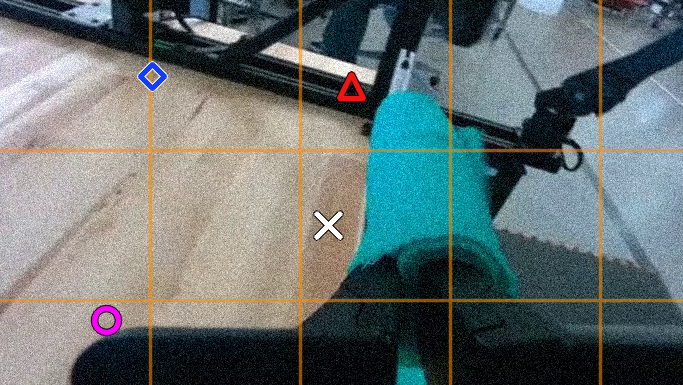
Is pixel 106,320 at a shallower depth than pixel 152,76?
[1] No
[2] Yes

2

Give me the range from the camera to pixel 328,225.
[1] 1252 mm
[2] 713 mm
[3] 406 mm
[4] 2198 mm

3

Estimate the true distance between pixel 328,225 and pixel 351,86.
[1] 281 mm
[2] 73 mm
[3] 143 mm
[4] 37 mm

1

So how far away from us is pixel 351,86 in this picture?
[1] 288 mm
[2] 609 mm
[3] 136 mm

2

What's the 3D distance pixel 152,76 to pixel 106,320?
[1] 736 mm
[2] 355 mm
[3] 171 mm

2

